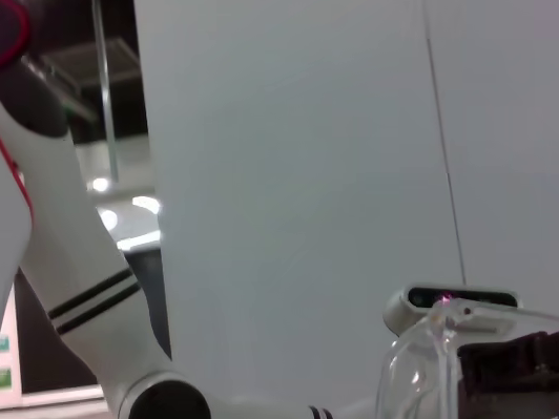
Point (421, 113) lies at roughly 81.8 centimetres from the camera.
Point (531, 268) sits 77.8 centimetres from the camera.
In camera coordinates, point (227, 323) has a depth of 81.7 centimetres.
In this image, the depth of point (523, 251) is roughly 78.1 centimetres.
